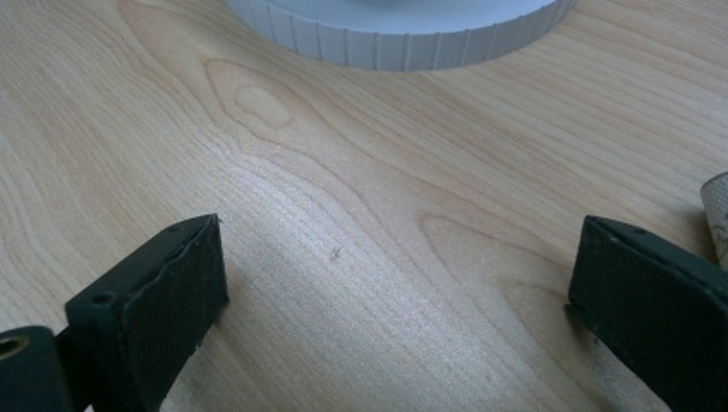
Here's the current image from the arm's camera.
Input: Guess how far pixel 323,122 is from the lens. Use a full sentence.
Output: Measured from the camera, pixel 323,122 is 4.9 in away.
Input: 2 in — is pixel 71,155 closer than that to the camera?
Output: No.
Input: Is the camera more than 9.1 in away from pixel 246,218?
Output: No.
